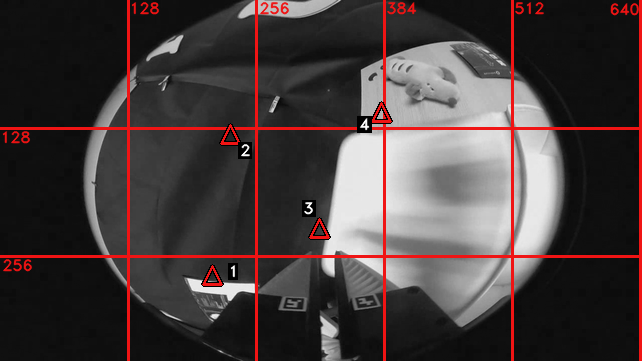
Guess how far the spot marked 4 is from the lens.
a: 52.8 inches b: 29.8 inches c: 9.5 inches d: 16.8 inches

d

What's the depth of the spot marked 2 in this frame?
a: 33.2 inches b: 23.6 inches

b

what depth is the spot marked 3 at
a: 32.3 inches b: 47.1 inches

a

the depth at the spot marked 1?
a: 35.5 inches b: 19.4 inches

b

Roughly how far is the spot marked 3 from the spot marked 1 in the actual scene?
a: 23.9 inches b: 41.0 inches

a

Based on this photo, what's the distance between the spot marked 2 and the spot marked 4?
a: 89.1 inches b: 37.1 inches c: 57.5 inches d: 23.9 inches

d

